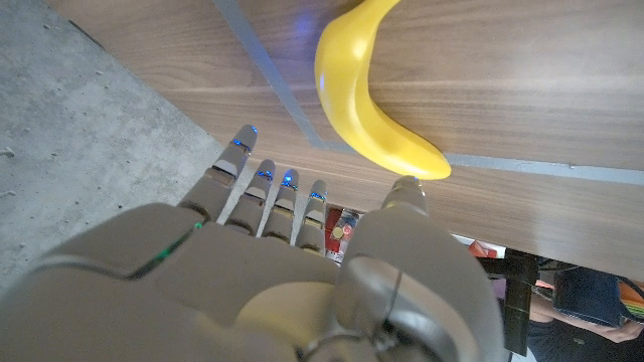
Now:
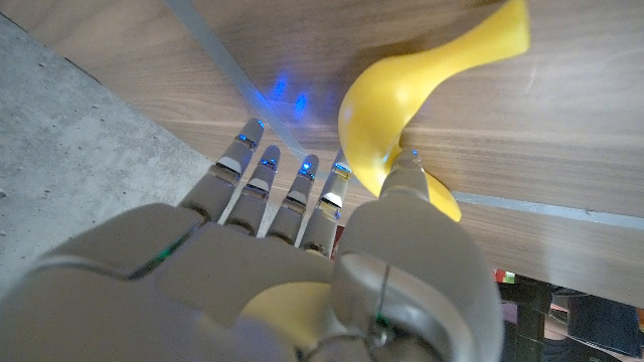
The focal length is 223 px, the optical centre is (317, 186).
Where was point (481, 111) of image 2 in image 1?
[474, 58]
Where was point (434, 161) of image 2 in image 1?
[429, 119]
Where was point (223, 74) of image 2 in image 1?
[230, 31]
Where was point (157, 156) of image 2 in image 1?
[160, 128]
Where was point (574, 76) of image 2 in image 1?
[557, 14]
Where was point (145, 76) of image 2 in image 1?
[151, 39]
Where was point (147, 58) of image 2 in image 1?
[155, 17]
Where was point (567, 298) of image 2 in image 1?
[553, 273]
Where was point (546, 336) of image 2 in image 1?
[532, 317]
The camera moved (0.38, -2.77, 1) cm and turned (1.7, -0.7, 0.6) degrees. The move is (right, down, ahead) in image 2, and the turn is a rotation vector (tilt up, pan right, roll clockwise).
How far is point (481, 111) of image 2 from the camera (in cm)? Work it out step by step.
Same point in image 1: (474, 58)
Lens distortion: small, but non-square pixels can throw off triangulation
Depth by eye ≈ 11.6 cm
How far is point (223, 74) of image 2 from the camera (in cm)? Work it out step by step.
Same point in image 1: (230, 31)
Lens distortion: small, but non-square pixels can throw off triangulation
Depth by eye ≈ 16.5 cm
